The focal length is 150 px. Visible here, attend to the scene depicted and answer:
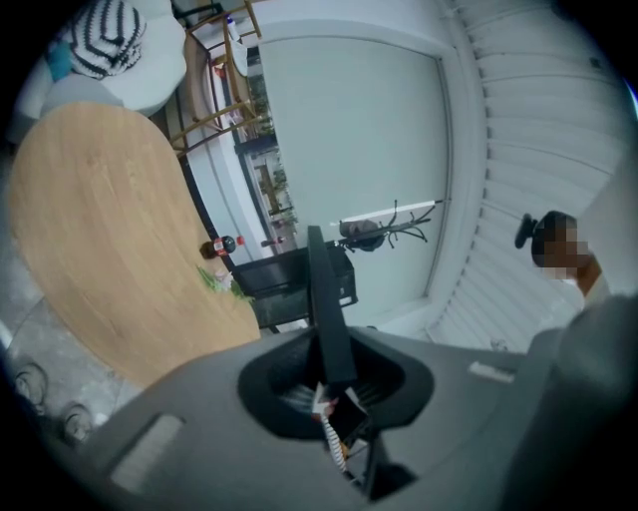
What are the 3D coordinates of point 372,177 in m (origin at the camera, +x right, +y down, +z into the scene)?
(0.409, -0.670, 1.224)

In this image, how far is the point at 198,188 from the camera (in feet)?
2.72

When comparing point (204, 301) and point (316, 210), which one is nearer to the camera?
point (204, 301)

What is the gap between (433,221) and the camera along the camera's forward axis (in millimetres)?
1590

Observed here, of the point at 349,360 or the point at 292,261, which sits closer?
the point at 349,360

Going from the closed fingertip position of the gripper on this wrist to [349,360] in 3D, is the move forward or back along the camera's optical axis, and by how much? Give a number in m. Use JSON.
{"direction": "back", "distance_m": 0.037}

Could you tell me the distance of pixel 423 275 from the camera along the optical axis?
2.04 m

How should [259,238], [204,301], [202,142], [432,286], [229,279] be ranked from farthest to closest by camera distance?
[432,286] → [259,238] → [202,142] → [229,279] → [204,301]

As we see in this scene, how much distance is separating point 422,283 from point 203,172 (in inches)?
115.13

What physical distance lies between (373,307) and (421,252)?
1.07 metres

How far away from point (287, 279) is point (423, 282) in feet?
7.14

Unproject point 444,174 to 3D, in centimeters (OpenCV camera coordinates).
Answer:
(131.9, -87.7, 131.3)

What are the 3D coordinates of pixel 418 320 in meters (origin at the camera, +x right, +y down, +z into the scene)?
(1.691, 1.267, 2.376)

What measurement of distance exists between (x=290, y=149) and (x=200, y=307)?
1159 millimetres

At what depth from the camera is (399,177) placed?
1263 millimetres

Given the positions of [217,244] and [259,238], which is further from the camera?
[259,238]

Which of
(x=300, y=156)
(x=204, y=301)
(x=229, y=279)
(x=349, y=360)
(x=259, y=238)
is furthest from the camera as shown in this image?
(x=259, y=238)

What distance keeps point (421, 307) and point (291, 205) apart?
8.173 feet

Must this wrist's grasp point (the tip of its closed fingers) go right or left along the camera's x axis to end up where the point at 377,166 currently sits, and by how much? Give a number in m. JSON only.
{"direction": "right", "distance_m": 0.441}

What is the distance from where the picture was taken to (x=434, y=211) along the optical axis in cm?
152.4

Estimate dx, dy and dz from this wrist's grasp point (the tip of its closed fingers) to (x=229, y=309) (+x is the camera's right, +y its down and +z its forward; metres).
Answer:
(-0.370, 0.163, 0.376)

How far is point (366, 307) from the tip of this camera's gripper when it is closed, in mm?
2216

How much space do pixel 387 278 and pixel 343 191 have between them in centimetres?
127.9

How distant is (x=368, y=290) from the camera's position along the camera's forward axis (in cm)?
192.6

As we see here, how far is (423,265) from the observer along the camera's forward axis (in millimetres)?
1929

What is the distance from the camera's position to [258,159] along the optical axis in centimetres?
112.2

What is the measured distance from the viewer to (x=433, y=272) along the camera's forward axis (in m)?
2.04
